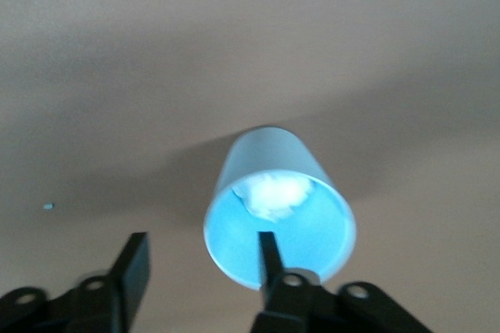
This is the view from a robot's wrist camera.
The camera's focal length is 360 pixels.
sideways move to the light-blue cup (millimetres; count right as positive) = +31
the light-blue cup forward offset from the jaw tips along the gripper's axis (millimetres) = 16
